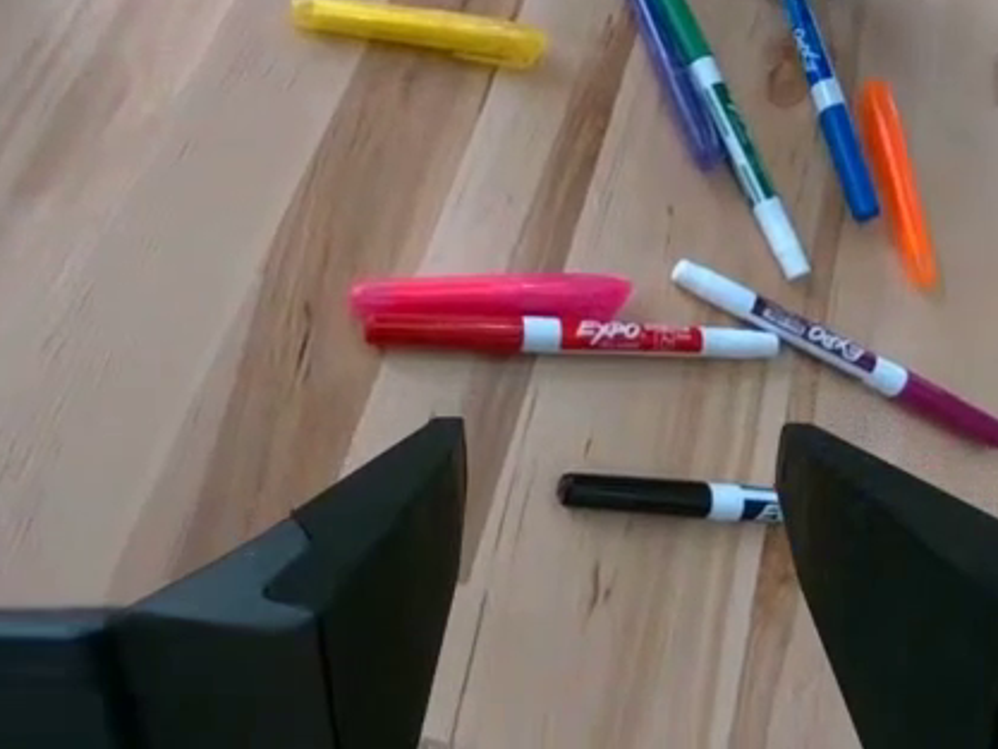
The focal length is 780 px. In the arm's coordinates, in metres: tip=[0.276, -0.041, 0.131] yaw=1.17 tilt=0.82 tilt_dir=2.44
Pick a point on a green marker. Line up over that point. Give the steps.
Green marker: pixel (683, 25)
Going straight down, the gripper lands at: (469, 570)
Error right in the picture ≈ 0.066 m
Error up in the picture ≈ 0.196 m
Picture right, in the arm's axes = (cos(yaw), sin(yaw)) = (cos(1.17), sin(1.17)) = (0.390, 0.921)
Picture up, in the arm's axes = (-sin(yaw), cos(yaw)) = (-0.921, 0.390)
Move = error right × picture right + error up × picture up = 0.066 × (0.390, 0.921) + 0.196 × (-0.921, 0.390) = (-0.155, 0.137) m
Target = tip + move = (0.276, -0.041) + (-0.155, 0.137) = (0.121, 0.096) m
Distance to move = √((-0.155)² + 0.137²) = 0.207 m
Lined up before the move (within 0.02 m)? 0.207 ≥ 0.02, so no
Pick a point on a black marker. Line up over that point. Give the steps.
Black marker: pixel (719, 501)
Going straight down, the gripper lands at: (469, 570)
Error right in the picture ≈ 0.075 m
Error up in the picture ≈ 0.022 m
Picture right, in the arm's axes = (cos(yaw), sin(yaw)) = (cos(1.17), sin(1.17)) = (0.390, 0.921)
Picture up, in the arm's axes = (-sin(yaw), cos(yaw)) = (-0.921, 0.390)
Move = error right × picture right + error up × picture up = 0.075 × (0.390, 0.921) + 0.022 × (-0.921, 0.390) = (0.009, 0.078) m
Target = tip + move = (0.276, -0.041) + (0.009, 0.078) = (0.285, 0.037) m
Distance to move = √(0.009² + 0.078²) = 0.079 m
Lined up before the move (within 0.02 m)? 0.079 ≥ 0.02, so no
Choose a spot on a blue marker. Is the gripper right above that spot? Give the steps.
Blue marker: pixel (836, 125)
Going straight down, the gripper lands at: (469, 570)
Error right in the picture ≈ 0.131 m
Error up in the picture ≈ 0.168 m
Picture right, in the arm's axes = (cos(yaw), sin(yaw)) = (cos(1.17), sin(1.17)) = (0.390, 0.921)
Picture up, in the arm's axes = (-sin(yaw), cos(yaw)) = (-0.921, 0.390)
Move = error right × picture right + error up × picture up = 0.131 × (0.390, 0.921) + 0.168 × (-0.921, 0.390) = (-0.104, 0.186) m
Target = tip + move = (0.276, -0.041) + (-0.104, 0.186) = (0.172, 0.145) m
Distance to move = √((-0.104)² + 0.186²) = 0.213 m
Lined up (within 0.02 m)? 0.213 ≥ 0.02, so no
